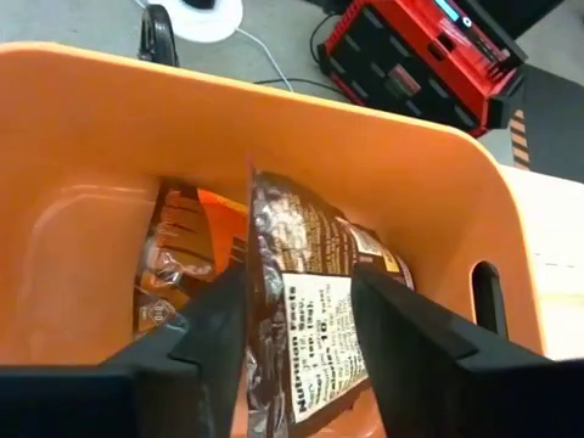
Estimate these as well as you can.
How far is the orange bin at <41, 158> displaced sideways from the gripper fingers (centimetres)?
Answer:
10 centimetres left.
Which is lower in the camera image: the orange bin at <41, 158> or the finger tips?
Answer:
The finger tips.
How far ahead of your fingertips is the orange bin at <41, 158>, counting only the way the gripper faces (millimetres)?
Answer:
54 millimetres.
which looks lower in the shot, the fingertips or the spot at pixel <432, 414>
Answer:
The spot at pixel <432, 414>.
